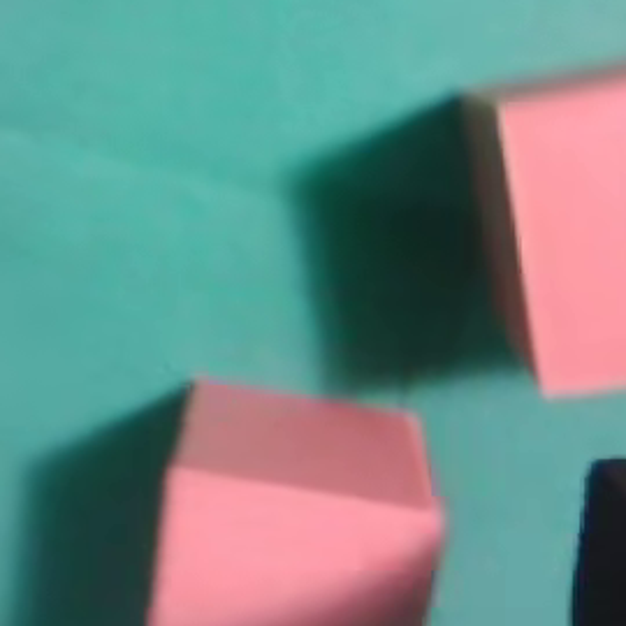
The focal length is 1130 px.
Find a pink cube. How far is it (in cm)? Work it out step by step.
Pixel: (304, 520)
Opposite edges: (157, 547), (430, 591)
Size in the image = √((430 - 157)² + (591 - 547)²) = 277 px
Physical size ≈ 3.1 cm
Depth = focal length · physical size / size in the image = 1130 · 3.1 / 277 = 12.6 cm
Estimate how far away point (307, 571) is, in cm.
13.1
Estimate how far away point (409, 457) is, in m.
0.145
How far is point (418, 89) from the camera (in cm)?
15.7
